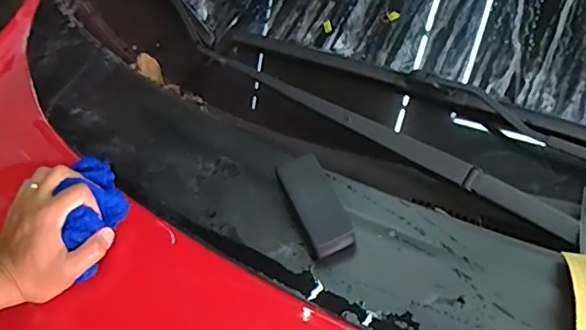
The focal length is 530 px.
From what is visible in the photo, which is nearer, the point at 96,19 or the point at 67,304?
the point at 67,304

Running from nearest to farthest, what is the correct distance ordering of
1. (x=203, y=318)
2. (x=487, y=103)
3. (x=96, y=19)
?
(x=203, y=318), (x=487, y=103), (x=96, y=19)

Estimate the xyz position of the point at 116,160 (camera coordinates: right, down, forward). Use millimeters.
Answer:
(-217, -6, 657)

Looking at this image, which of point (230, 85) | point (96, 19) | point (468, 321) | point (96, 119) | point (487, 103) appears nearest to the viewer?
point (468, 321)

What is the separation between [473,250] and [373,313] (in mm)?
117

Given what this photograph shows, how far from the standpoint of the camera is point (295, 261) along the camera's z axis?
0.526 metres

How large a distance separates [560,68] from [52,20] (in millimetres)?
775

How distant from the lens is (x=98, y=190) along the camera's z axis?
59.0cm

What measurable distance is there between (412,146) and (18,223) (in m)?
0.430

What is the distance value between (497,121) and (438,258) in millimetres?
197

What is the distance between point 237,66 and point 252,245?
301 mm

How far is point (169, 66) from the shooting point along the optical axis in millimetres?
819

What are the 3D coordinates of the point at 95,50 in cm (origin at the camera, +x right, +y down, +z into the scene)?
(-30.5, -17.7, 82.3)

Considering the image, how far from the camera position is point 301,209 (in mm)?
531

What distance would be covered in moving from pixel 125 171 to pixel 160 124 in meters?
0.093

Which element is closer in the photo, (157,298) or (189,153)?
(157,298)

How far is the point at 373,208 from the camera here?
54.4 centimetres

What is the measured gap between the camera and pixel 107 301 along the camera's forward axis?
1.906 ft

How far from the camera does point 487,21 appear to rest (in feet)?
2.192

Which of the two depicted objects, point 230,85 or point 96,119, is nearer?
point 96,119

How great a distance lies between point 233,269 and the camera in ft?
1.794

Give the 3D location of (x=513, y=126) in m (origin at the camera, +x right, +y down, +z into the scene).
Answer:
(0.248, -0.043, 0.599)

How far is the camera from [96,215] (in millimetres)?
565
